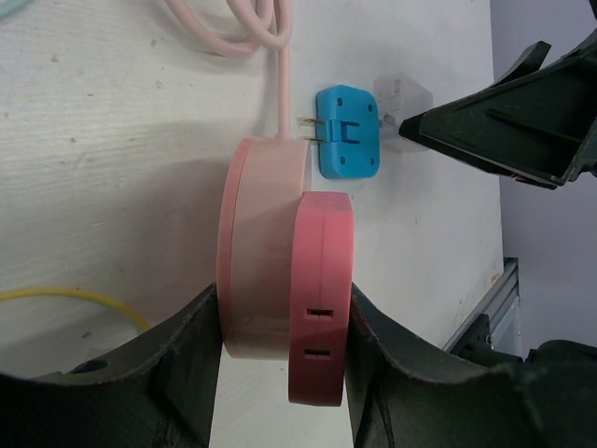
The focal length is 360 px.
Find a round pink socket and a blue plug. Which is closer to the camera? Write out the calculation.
Round pink socket: pixel (324, 224), depth ≈ 11.3 cm
Blue plug: pixel (347, 128), depth ≈ 25.7 cm
Comparison: 11.3 < 25.7
Closer: round pink socket
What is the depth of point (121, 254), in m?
0.16
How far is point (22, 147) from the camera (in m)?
0.13
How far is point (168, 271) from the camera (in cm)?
17.7
